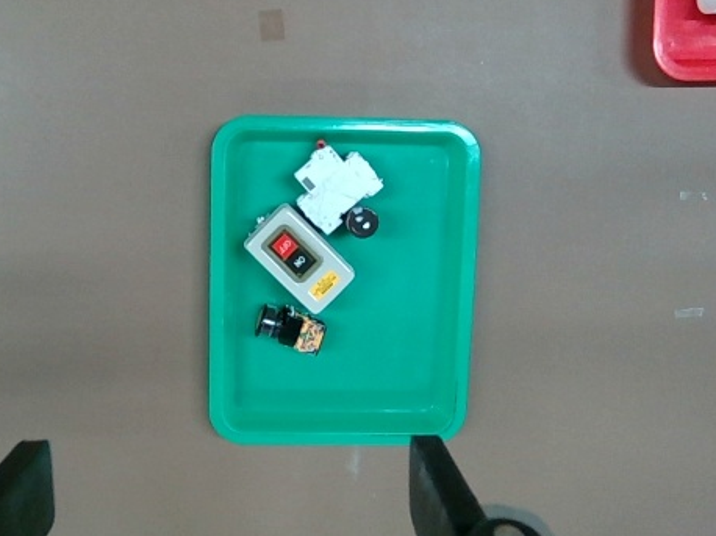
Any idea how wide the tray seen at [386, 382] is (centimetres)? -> 26
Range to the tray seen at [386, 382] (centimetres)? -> 64
